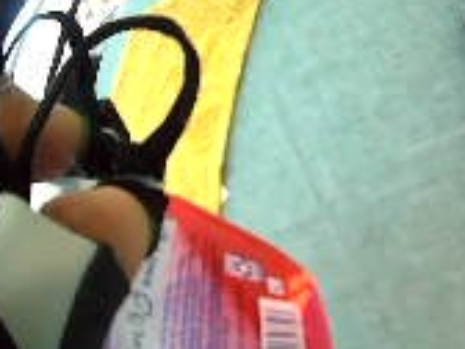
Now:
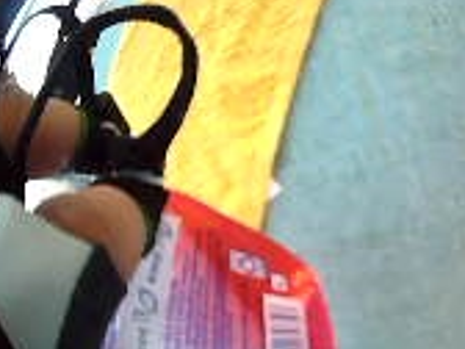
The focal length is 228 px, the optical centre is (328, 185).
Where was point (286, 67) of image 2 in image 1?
[225, 98]
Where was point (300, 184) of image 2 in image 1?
[240, 188]
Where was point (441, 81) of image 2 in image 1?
[340, 84]
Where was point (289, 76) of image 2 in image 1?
[227, 104]
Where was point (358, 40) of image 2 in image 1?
[274, 66]
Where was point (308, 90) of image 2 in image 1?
[241, 112]
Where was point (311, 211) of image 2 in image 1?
[250, 210]
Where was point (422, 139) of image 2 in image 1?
[327, 137]
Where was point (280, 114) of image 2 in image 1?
[223, 134]
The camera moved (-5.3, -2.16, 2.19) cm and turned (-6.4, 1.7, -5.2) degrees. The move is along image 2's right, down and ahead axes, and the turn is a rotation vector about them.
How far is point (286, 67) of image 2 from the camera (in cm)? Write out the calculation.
Match in image 1: (225, 98)
Lens distortion: too large to triangulate
Depth: about 12.6 cm
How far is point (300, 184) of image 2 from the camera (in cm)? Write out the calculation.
Match in image 1: (240, 188)
Lens distortion: small
Without the rotation = (240, 188) rotated by (6.4, -1.7, 5.2) degrees = (233, 154)
Parallax in x = 233 - 300 = -67 px
Pixels from centre = 233 - 328 = -95 px
Depth = (focal length * move right - pixels from centre * move ahead) / parallax = (228 * (-5.3) - (-95) * 2.19) / (-67) = (-1208.4 - (-208.05)) / (-67) = -1000.35 / (-67) = 14.9 cm
